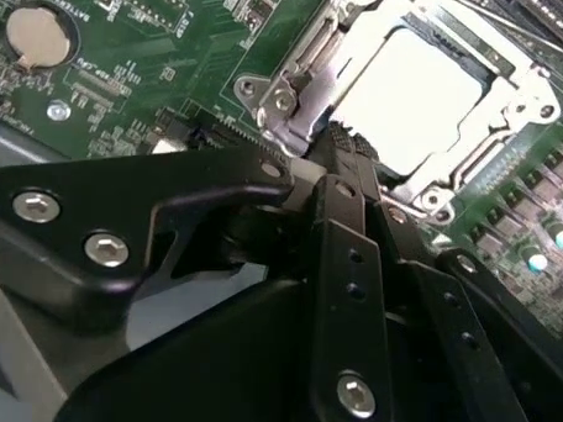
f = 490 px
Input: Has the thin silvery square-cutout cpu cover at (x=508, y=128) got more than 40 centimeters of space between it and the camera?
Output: no
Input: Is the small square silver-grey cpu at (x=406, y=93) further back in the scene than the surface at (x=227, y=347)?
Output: yes
